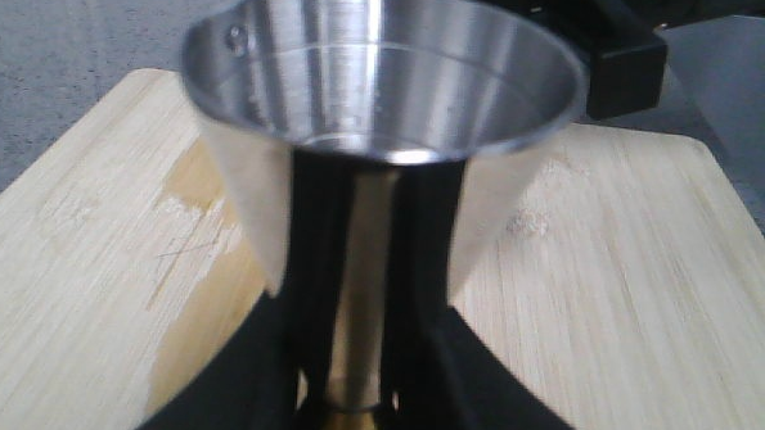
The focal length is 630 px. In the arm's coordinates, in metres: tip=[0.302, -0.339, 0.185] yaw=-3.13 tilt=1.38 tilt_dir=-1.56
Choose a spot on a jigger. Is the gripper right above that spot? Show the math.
Jigger: pixel (381, 122)
Where the gripper would land: (352, 322)
Error right in the image ≈ 0.004 m
Error up in the image ≈ 0.011 m
Image right, in the arm's axes = (cos(yaw), sin(yaw)) = (cos(-3.13), sin(-3.13)) = (-1.000, -0.012)
Image up, in the arm's axes = (-sin(yaw), cos(yaw)) = (0.012, -1.000)
Move = error right × image right + error up × image up = 0.004 × (-1.000, -0.012) + 0.011 × (0.012, -1.000) = (-0.004, -0.011) m
Goal = tip + move = (0.302, -0.339) + (-0.004, -0.011) = (0.298, -0.350) m
Length of the move = √((-0.004)² + (-0.011)²) = 0.012 m
Lined up (within 0.02 m)? 0.012 < 0.02, so yes
